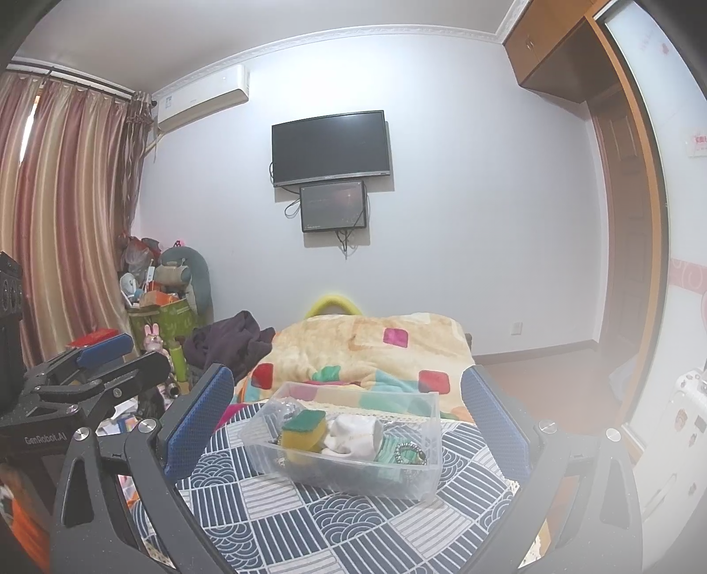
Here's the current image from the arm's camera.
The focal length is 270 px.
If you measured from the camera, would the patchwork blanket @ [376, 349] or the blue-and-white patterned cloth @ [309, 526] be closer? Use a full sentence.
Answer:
In the comparison between the patchwork blanket @ [376, 349] and the blue-and-white patterned cloth @ [309, 526], the closer to the camera is the blue-and-white patterned cloth.
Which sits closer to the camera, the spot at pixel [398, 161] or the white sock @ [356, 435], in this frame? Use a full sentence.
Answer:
When the spot at pixel [398, 161] and the white sock @ [356, 435] are compared by distance to the camera, the closer is the white sock @ [356, 435].
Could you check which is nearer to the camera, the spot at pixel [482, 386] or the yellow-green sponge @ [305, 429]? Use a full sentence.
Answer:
Between the spot at pixel [482, 386] and the yellow-green sponge @ [305, 429], the one more in the foreground is the spot at pixel [482, 386].
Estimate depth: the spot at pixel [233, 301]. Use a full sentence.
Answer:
From where the picture was taken, the spot at pixel [233, 301] is about 73.0 inches away.
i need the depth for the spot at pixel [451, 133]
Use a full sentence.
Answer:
The spot at pixel [451, 133] is at a depth of 56.4 inches.
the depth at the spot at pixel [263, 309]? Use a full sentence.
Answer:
The distance between the lens and the spot at pixel [263, 309] is 72.2 inches.
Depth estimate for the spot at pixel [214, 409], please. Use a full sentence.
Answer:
The distance between the lens and the spot at pixel [214, 409] is 3.8 inches.
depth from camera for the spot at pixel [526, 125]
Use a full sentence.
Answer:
The camera depth at the spot at pixel [526, 125] is 52.1 inches.
